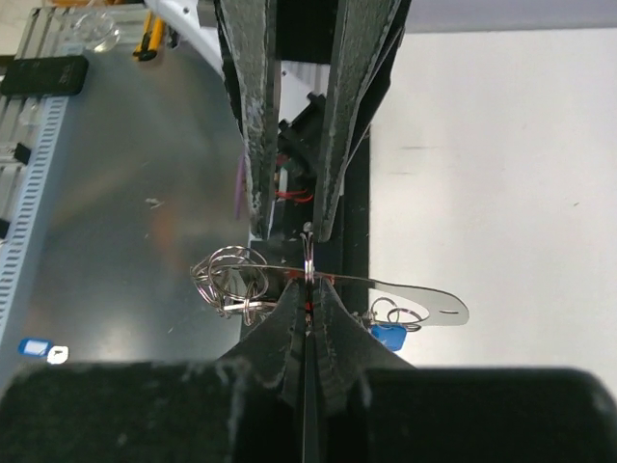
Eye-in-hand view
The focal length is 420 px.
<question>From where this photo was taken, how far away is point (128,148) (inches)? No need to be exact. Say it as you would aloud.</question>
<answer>Twenty-six inches.</answer>
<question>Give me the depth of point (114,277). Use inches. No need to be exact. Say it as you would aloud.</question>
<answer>Twenty-three inches.</answer>
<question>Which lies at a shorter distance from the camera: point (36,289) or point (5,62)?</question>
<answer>Point (36,289).</answer>
